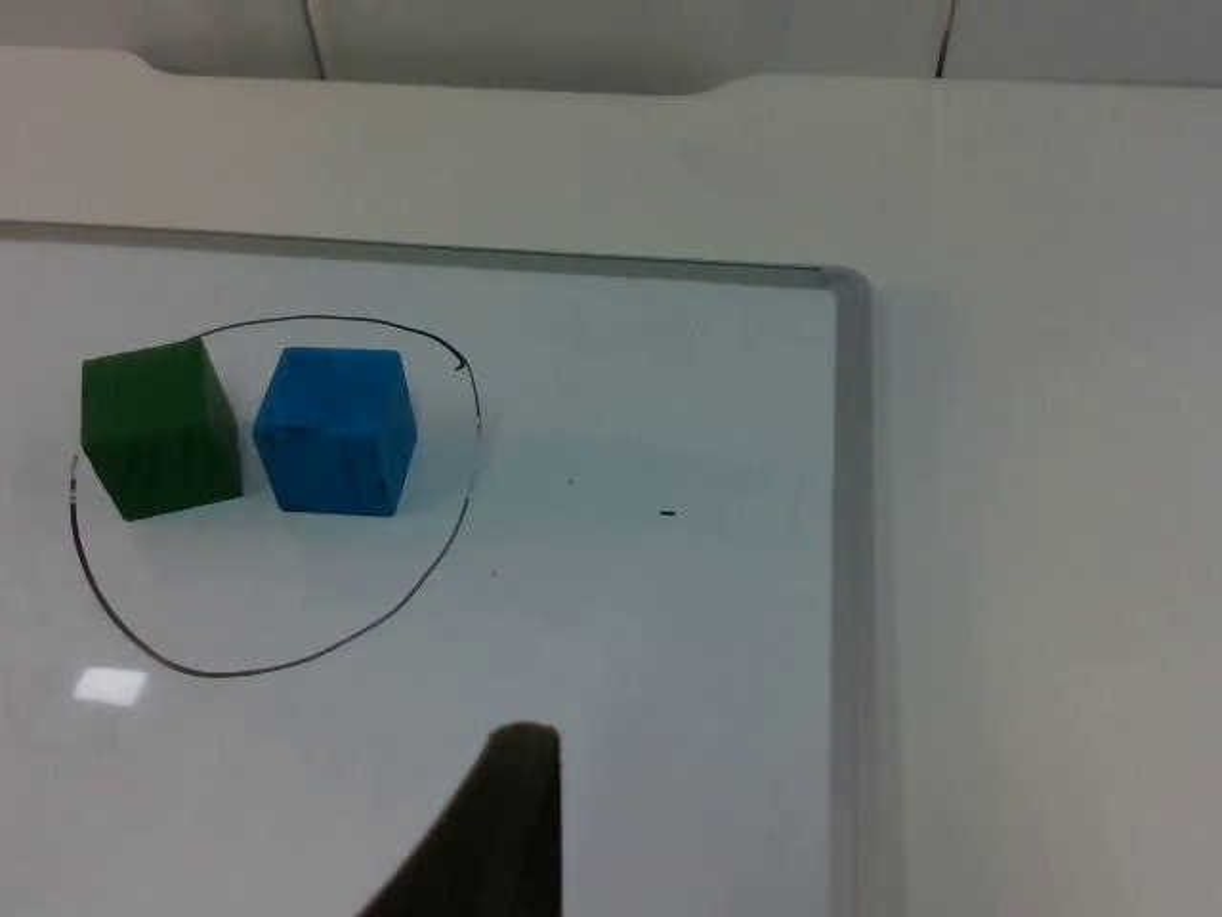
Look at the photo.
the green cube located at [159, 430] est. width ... 6 cm
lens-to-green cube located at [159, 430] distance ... 46 cm
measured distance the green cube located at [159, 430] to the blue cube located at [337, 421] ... 7 cm
